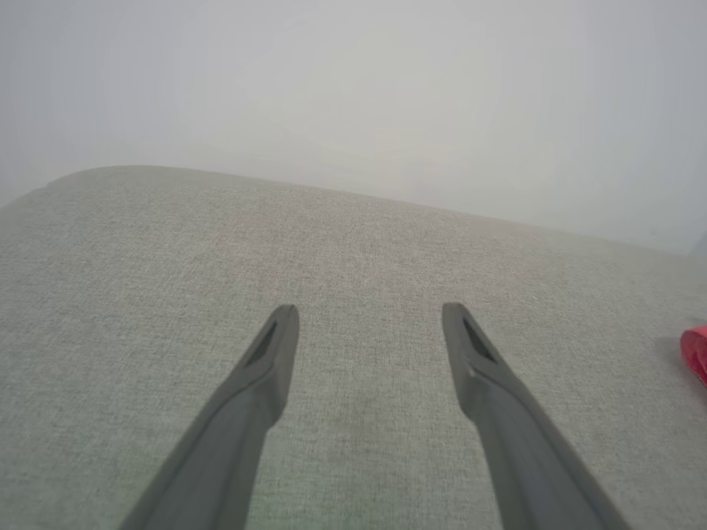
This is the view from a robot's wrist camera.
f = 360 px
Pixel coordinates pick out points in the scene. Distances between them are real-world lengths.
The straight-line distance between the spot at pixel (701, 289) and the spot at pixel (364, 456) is thirty-eight centimetres.
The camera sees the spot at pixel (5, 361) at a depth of nineteen centimetres.
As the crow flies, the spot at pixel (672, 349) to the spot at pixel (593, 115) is forty-three centimetres.
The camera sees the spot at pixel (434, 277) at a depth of twenty-eight centimetres.
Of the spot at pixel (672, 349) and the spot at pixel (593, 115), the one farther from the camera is the spot at pixel (593, 115).
